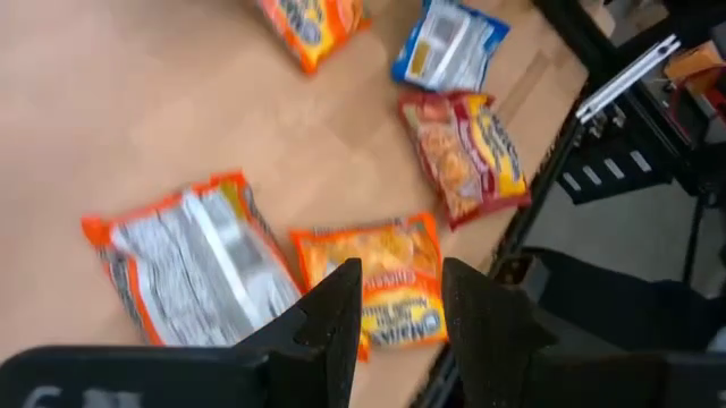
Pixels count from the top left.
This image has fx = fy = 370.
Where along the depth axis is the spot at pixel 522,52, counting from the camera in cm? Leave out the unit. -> 53.4
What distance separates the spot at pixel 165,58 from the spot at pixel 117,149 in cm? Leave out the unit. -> 8.9
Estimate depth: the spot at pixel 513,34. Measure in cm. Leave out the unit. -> 53.5
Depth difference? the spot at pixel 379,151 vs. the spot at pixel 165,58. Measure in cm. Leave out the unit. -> 7.5
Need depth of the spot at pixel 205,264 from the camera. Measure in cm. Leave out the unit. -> 25.3
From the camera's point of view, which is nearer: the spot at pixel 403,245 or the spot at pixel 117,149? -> spot at pixel 117,149
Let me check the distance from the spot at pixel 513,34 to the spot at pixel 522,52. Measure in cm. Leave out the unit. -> 3.0
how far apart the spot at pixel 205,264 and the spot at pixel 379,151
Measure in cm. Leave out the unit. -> 20.4
